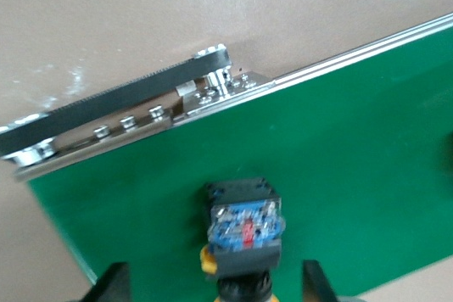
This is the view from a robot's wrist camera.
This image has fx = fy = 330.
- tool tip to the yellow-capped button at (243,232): 27 millimeters
